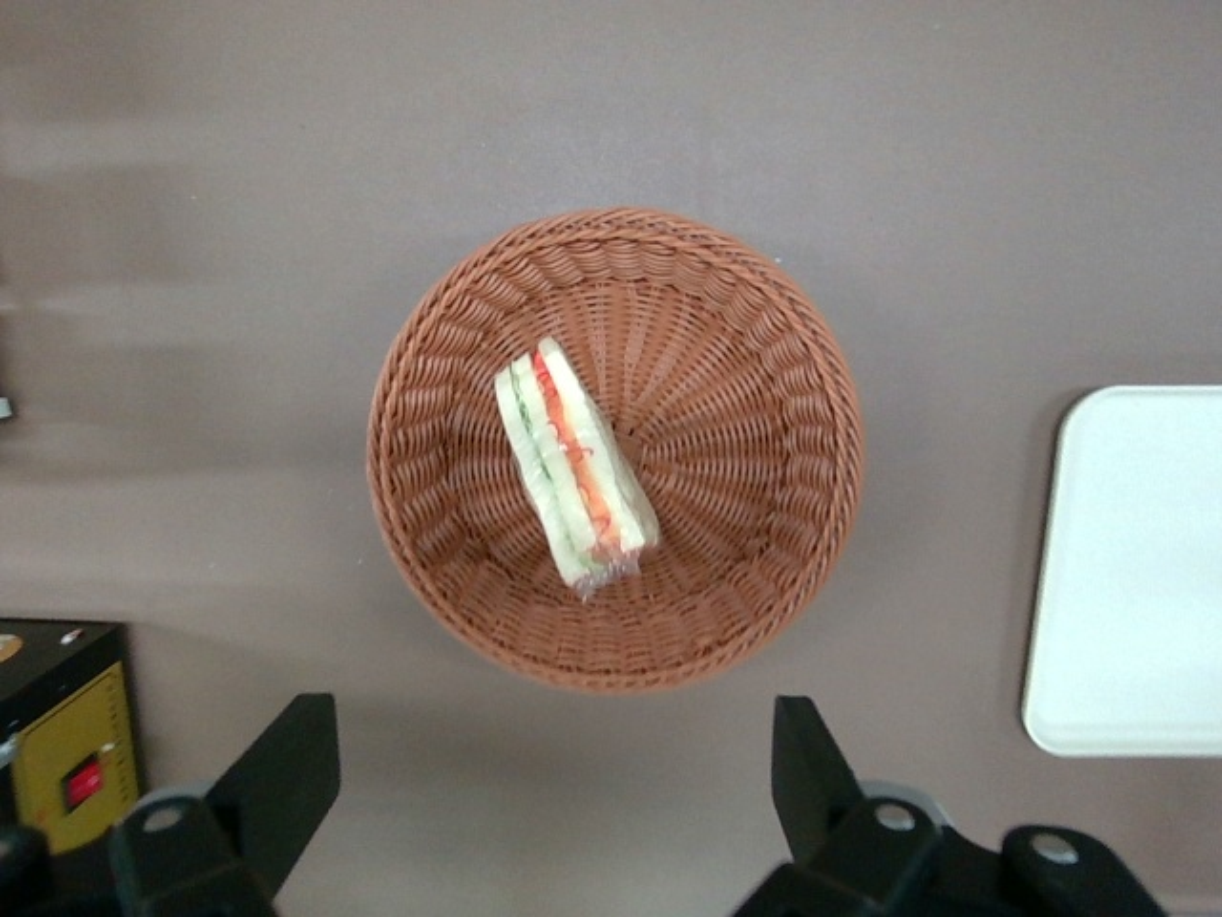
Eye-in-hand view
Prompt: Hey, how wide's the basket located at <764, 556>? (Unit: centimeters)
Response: 29.2 centimeters

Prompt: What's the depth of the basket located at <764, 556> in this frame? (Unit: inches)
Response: 18.9 inches

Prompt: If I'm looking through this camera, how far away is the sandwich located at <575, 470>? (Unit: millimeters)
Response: 396 millimeters

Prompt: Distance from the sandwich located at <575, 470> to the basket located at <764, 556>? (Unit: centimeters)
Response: 15.6 centimeters

